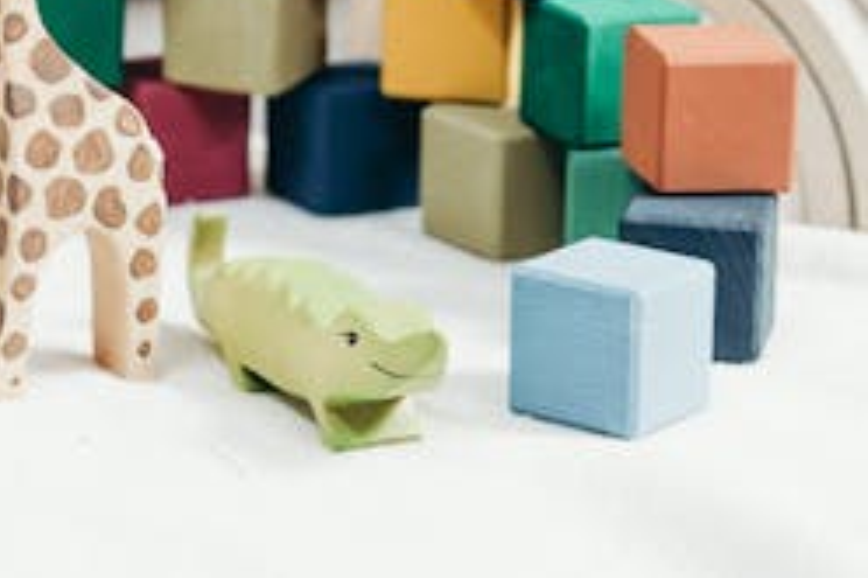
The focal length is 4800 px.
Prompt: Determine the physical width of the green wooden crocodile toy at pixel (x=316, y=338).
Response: 0.04 m

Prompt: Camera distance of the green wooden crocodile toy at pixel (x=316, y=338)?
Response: 1.43 m

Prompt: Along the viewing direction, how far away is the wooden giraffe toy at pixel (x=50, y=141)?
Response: 1.44 m

